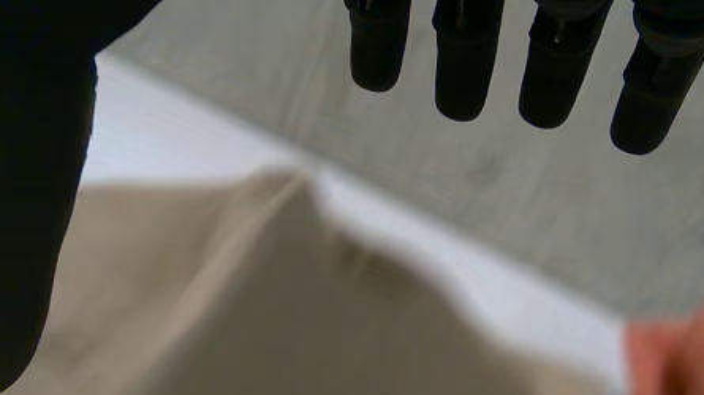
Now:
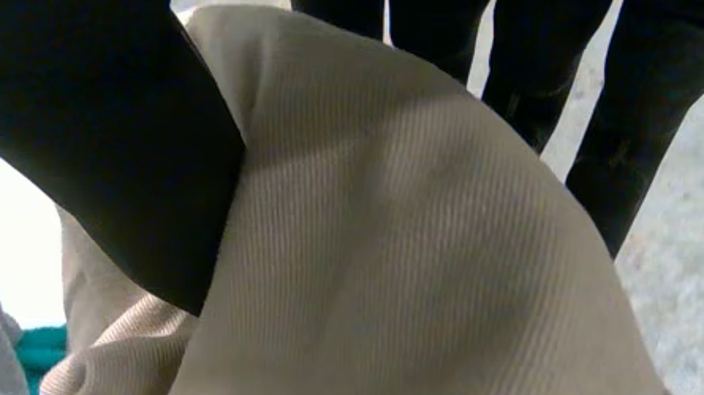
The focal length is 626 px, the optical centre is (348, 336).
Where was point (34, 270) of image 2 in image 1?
out of view
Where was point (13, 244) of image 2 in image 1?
out of view
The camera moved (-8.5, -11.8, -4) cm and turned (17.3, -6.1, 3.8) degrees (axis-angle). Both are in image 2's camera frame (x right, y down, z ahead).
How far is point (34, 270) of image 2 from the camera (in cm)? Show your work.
In image 1: out of view, so can't triangulate
Estimated depth ≈ 87.4 cm
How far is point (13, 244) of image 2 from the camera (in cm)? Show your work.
In image 1: out of view, so can't triangulate
Estimated depth ≈ 86.4 cm
